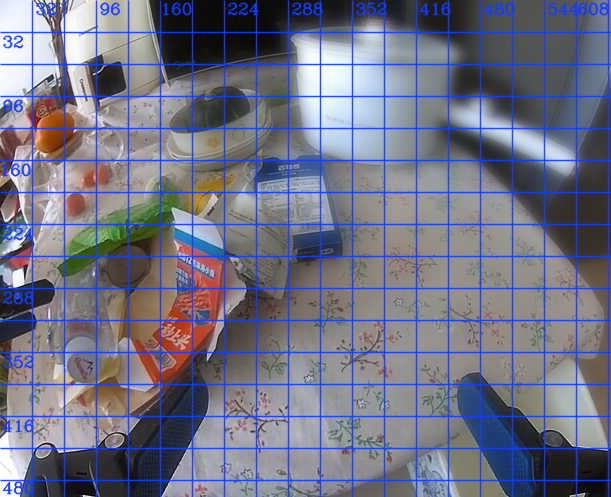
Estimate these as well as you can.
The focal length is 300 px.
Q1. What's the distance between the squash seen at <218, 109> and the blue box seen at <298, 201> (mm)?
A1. 189

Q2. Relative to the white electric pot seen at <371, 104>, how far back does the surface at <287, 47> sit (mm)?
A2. 142

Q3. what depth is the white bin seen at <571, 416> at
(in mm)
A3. 226

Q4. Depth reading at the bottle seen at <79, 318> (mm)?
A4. 174

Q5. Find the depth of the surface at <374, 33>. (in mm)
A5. 325

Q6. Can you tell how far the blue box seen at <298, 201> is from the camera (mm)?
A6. 332

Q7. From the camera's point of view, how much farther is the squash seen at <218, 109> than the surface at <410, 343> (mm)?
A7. 134

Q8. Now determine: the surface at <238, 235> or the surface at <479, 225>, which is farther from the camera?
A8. surface at <479, 225>

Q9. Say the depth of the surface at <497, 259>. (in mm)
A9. 294

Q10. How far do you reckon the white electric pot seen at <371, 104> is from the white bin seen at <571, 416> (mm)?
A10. 478

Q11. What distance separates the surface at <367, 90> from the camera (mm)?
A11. 314

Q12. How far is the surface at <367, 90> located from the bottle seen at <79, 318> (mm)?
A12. 362

